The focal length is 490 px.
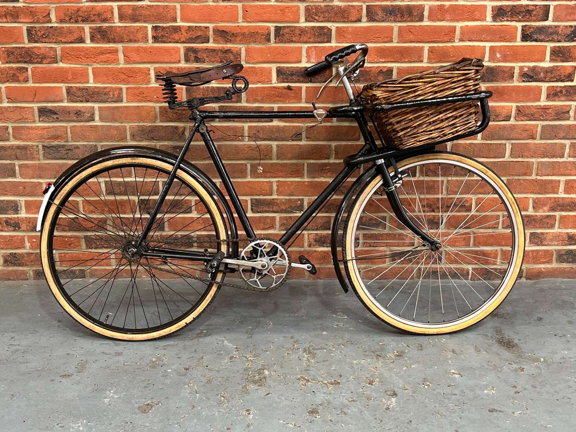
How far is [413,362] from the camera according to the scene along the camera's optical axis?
191 cm

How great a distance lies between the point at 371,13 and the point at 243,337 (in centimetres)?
162

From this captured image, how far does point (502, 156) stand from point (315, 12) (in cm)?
119

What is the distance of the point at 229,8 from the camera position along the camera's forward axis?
7.54 ft

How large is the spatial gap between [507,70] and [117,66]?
1908 millimetres

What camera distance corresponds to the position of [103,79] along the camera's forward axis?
7.79 ft

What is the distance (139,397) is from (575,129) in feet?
7.82

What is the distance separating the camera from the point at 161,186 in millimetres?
2490

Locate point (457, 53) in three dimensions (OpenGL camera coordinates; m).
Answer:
(0.82, 0.79, -2.36)

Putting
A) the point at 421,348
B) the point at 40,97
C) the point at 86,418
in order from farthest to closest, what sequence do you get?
1. the point at 40,97
2. the point at 421,348
3. the point at 86,418

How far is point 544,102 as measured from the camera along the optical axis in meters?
2.43

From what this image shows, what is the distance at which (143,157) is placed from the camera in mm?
2035

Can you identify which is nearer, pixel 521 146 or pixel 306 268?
pixel 306 268

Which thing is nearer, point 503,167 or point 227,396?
point 227,396

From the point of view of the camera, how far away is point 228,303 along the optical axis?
2.40m

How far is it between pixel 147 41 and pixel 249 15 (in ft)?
1.65

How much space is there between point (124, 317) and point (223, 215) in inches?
27.3

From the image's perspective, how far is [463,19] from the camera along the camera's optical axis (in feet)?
7.65

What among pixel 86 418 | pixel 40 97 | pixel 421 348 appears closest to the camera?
pixel 86 418

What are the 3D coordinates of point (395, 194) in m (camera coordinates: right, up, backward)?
(0.46, 0.09, -2.09)

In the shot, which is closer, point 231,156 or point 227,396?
point 227,396

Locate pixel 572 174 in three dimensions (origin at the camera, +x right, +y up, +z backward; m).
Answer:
(1.47, 0.22, -2.52)

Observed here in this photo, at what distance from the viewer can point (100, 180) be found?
2484mm
